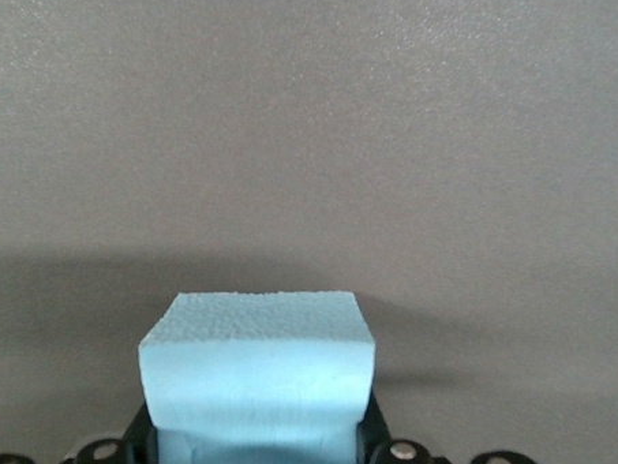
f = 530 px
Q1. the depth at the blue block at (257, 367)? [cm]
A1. 13.0 cm

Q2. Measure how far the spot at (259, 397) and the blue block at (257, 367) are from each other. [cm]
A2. 0.8 cm

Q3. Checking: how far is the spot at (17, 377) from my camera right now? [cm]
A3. 19.3 cm

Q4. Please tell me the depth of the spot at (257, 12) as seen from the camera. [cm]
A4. 17.9 cm

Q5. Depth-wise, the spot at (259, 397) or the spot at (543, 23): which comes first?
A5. the spot at (259, 397)

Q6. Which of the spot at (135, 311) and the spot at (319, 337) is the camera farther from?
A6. the spot at (135, 311)

